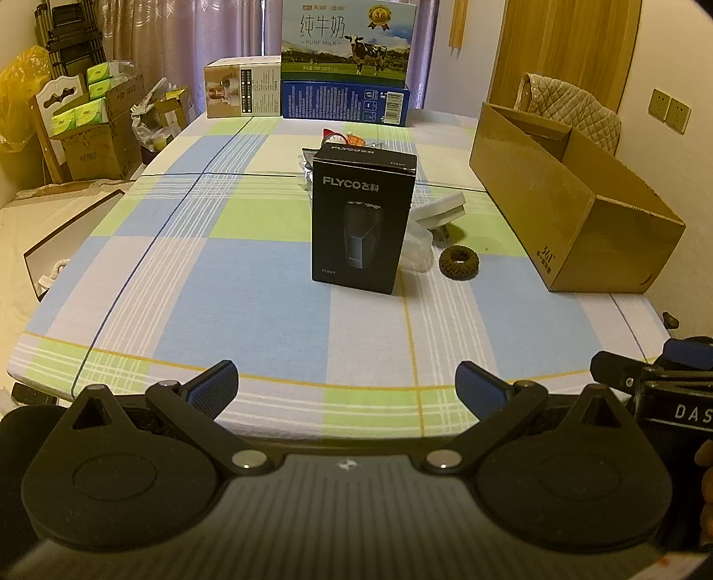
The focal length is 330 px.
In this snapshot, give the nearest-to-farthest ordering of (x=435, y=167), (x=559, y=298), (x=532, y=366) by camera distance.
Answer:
1. (x=532, y=366)
2. (x=559, y=298)
3. (x=435, y=167)

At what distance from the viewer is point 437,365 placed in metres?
0.27

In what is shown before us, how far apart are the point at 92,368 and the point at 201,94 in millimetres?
1766

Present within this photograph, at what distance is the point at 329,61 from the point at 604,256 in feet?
2.06

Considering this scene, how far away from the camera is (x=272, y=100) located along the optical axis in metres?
0.67

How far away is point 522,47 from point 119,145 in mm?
1427

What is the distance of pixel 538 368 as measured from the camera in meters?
0.27

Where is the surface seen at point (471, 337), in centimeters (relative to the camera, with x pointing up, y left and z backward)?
(-5.0, -11.4, -28.9)

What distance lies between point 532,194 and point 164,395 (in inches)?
17.11

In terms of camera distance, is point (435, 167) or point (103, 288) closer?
point (103, 288)

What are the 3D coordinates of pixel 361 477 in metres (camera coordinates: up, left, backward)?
(-0.037, -0.003, -0.055)

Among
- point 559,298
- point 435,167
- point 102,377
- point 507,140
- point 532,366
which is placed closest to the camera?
point 102,377

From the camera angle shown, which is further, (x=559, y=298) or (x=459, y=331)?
(x=559, y=298)

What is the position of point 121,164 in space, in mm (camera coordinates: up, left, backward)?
(467, 894, -1032)

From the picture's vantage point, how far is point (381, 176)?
0.785 feet

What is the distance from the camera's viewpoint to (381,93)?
0.64 meters

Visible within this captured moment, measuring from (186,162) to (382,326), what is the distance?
0.47 metres

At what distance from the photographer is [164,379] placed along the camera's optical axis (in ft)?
0.76

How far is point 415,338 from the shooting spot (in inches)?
11.20

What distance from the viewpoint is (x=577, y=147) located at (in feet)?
1.62

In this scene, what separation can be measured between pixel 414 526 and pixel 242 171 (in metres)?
0.53

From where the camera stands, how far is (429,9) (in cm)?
115.3

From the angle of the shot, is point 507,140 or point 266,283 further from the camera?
point 507,140
